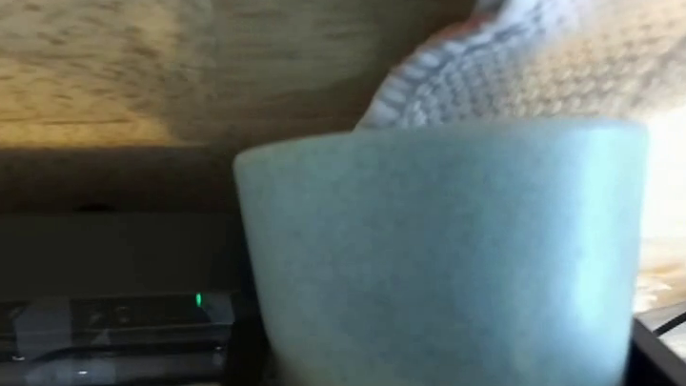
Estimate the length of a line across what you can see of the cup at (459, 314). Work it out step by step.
Physical span ≈ 7.0 cm
Edges: (263, 319), (632, 310)
Apparent span = √((632 − 263)² + (319 − 310)²) = 369 px
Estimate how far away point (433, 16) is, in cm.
16.7
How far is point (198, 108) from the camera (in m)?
0.20
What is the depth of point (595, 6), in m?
0.15
